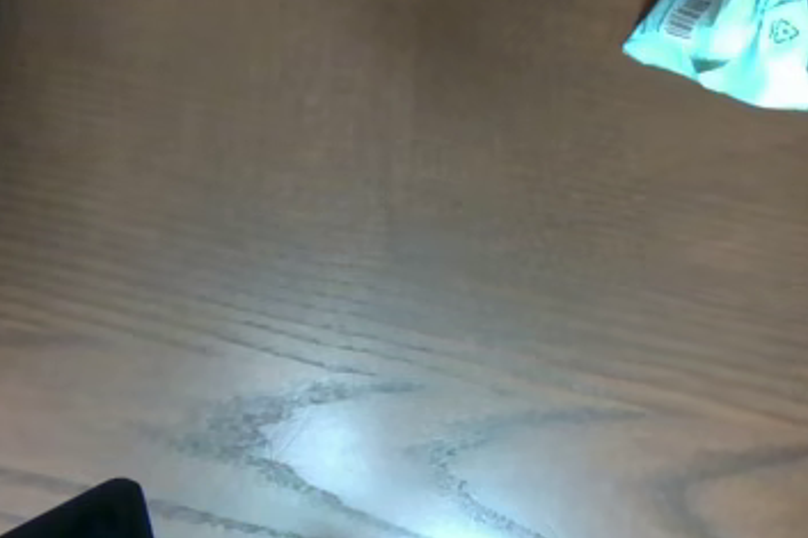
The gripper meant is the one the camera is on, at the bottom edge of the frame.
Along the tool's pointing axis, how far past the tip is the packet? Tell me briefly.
Around 23.3 cm to go.

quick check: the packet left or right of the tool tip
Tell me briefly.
Right, no doubt.

